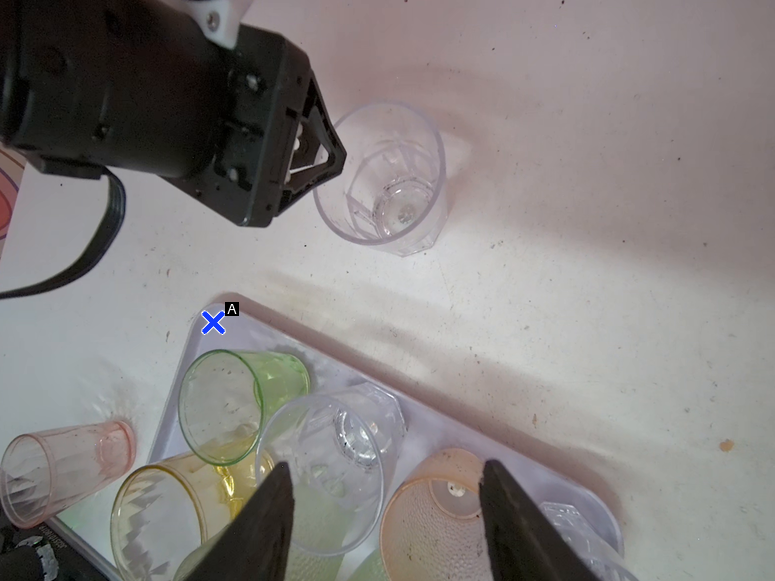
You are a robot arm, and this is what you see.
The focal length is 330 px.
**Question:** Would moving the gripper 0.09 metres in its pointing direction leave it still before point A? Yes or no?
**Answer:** yes

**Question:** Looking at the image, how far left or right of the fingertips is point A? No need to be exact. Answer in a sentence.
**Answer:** The side offset from the fingertips to point A works out to 0.18 metres to the left.

